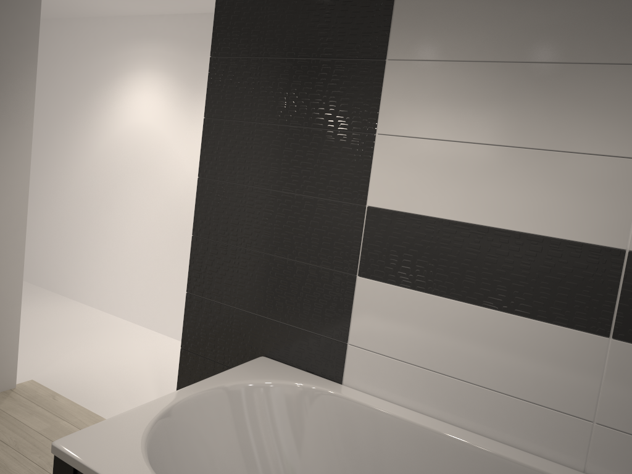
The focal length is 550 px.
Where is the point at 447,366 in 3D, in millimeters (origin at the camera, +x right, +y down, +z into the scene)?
(476, 537, 1985)

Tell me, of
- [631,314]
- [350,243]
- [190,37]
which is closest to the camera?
[631,314]

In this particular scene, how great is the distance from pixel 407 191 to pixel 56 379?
265cm

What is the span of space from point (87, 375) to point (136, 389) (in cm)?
37

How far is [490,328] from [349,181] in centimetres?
76

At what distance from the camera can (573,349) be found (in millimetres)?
1766

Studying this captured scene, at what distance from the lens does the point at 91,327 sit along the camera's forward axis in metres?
4.40

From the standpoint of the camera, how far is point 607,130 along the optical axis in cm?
170

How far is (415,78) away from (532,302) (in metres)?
0.89

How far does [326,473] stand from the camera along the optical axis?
2096 millimetres

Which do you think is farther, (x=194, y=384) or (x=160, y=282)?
(x=160, y=282)

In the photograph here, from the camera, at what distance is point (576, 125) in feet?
5.71

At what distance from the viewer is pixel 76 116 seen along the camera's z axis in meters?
4.92

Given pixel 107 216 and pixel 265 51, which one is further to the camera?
pixel 107 216

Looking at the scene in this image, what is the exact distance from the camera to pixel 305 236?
7.49 ft

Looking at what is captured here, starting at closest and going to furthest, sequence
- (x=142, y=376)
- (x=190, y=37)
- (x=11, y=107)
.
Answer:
(x=11, y=107), (x=142, y=376), (x=190, y=37)

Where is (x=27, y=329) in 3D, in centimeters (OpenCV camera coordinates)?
(-220, 85, 417)

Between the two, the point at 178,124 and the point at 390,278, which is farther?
the point at 178,124

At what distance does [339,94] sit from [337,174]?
316 millimetres

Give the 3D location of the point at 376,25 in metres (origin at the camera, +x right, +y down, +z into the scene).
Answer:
(0.23, -0.74, 2.09)

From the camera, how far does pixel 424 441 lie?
194cm

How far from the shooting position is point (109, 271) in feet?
15.6

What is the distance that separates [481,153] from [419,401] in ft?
3.08
